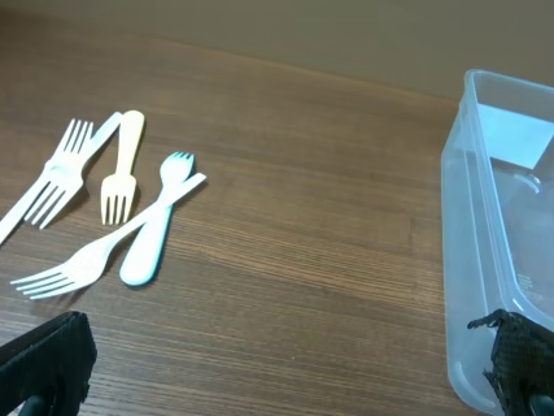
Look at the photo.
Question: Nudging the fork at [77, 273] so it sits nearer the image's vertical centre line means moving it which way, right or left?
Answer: Right

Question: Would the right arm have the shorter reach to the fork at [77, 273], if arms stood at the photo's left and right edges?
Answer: No

